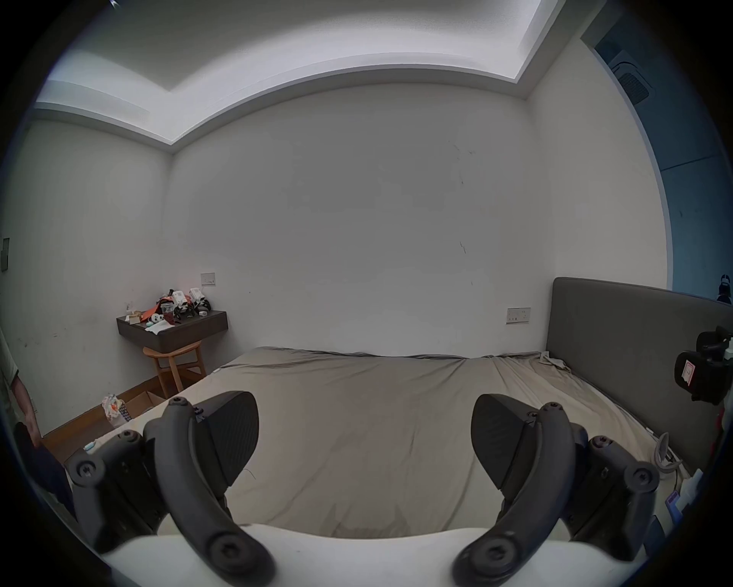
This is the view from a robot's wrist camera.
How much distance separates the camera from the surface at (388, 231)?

Somewhere near 46.5 in.

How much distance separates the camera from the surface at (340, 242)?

Somewhere near 48.4 in.

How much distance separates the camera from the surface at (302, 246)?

Somewhere near 49.8 in.

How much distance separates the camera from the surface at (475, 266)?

Somewhere near 44.7 in.

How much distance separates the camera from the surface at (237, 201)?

Somewhere near 50.8 in.

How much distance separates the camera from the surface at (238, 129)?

Somewhere near 48.0 in.

